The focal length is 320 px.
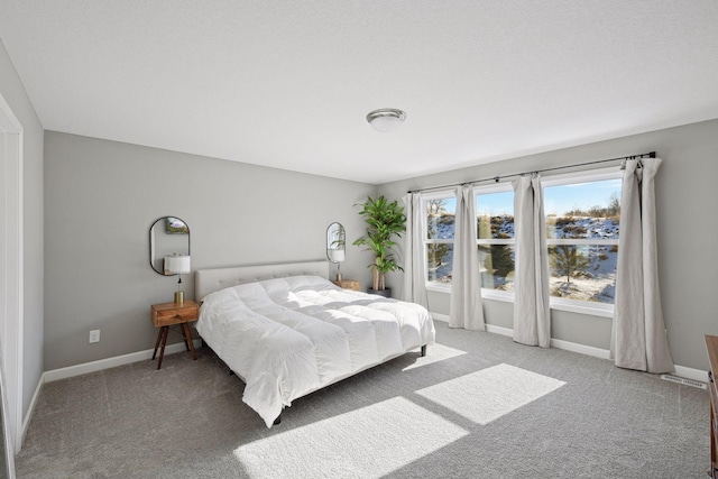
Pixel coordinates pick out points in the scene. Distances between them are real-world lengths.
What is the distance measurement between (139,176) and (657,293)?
5.52m

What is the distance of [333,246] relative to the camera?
17.9 ft

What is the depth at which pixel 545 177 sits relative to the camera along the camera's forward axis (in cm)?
397

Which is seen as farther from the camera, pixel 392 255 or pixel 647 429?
pixel 392 255

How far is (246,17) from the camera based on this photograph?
5.12 ft

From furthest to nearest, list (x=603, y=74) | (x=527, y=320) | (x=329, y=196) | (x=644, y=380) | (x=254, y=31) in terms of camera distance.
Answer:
(x=329, y=196)
(x=527, y=320)
(x=644, y=380)
(x=603, y=74)
(x=254, y=31)

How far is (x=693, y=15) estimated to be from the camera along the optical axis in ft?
5.05

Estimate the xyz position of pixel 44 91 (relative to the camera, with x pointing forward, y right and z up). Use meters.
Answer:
(2.32, -2.28, 1.07)

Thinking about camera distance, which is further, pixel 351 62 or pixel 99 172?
pixel 99 172

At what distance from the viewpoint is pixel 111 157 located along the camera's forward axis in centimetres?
341

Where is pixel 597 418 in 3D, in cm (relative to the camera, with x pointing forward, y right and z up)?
(239, 178, -134)

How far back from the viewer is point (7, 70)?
6.08 ft

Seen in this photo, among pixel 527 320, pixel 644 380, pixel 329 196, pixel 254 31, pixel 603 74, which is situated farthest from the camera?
pixel 329 196

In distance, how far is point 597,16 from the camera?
1.55m

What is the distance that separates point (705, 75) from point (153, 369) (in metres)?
5.18

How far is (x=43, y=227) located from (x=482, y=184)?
5065 mm

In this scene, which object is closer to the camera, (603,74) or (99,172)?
(603,74)

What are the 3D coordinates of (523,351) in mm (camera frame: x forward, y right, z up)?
(3785, 1943, -1327)

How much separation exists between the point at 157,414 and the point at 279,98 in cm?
261

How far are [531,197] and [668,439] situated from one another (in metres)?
2.67

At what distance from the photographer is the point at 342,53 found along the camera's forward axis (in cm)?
186

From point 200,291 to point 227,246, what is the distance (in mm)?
669

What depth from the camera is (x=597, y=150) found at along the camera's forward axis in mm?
3588
